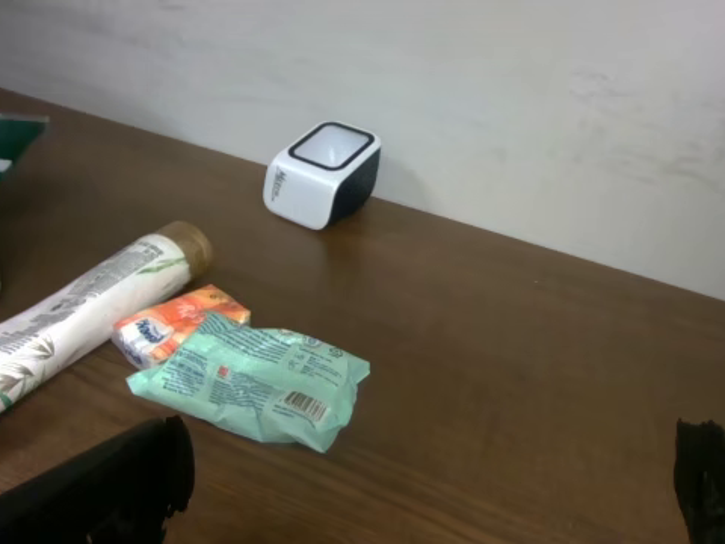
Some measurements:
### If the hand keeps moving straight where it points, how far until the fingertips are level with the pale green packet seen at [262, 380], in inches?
6.5in

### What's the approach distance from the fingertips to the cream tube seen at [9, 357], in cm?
15.4cm

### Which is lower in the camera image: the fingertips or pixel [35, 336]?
the fingertips

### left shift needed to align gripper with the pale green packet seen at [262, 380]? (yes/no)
yes

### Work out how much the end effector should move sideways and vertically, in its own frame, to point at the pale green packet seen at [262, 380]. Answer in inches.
left: 3.7in / down: 4.3in

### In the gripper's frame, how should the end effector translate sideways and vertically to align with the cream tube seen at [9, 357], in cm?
left: 23.2cm / down: 8.7cm

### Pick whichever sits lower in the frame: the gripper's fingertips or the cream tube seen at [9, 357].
the gripper's fingertips

